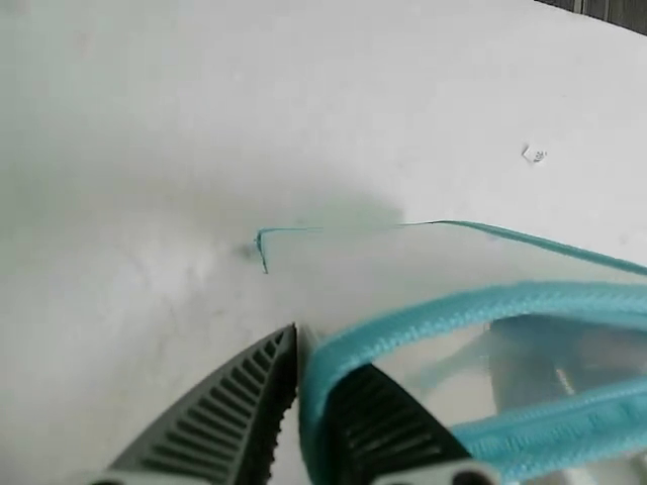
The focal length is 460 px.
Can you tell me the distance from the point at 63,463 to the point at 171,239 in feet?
0.484

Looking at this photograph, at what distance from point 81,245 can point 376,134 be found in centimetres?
22.3

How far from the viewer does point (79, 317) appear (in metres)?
0.290

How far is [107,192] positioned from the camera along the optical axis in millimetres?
311

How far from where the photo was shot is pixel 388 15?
1.241 ft

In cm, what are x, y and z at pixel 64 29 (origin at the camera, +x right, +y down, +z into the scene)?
(-19.0, -15.7, 33.4)

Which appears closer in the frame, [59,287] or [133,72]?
[59,287]

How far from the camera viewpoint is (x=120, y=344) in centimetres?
29.0

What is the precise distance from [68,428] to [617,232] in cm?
41.3

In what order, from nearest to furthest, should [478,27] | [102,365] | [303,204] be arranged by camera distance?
[102,365] → [303,204] → [478,27]

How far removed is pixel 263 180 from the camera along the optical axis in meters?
0.330

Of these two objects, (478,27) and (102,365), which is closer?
(102,365)

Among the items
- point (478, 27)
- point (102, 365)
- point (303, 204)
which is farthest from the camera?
point (478, 27)

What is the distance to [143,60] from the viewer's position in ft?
1.107

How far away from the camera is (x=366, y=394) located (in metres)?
0.102

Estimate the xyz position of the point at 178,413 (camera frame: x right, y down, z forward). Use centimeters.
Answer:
(-3.0, 3.5, 9.5)

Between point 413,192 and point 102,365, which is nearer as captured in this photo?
point 102,365

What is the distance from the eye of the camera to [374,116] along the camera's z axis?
35.5 cm

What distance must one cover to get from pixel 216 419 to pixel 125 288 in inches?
9.16

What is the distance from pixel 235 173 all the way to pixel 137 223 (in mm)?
74

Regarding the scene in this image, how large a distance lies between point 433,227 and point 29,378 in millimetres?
282

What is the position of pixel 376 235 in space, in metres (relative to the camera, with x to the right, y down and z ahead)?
(0.038, -0.006, 0.328)

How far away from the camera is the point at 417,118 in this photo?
1.182 feet
